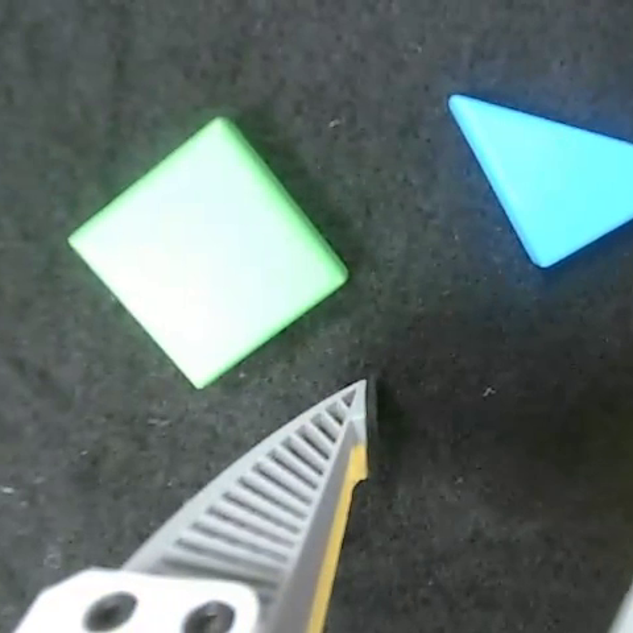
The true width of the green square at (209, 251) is 36mm.
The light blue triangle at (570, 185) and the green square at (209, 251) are 65mm apart.
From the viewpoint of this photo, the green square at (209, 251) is 106mm away.
